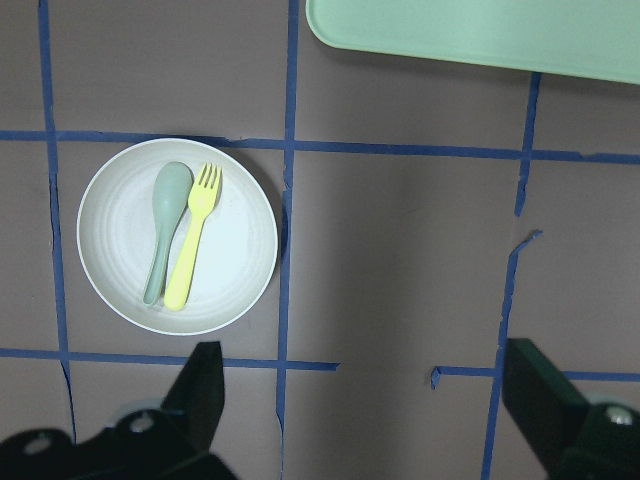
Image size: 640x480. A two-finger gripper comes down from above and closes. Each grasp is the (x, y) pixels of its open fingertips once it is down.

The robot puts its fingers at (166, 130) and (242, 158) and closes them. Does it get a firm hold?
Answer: No

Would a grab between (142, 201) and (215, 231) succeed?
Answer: Yes

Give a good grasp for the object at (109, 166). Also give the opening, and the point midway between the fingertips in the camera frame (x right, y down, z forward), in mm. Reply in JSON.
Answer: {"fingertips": [[144, 222], [211, 248]], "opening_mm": 72, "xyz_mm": [-154, -3, 482]}

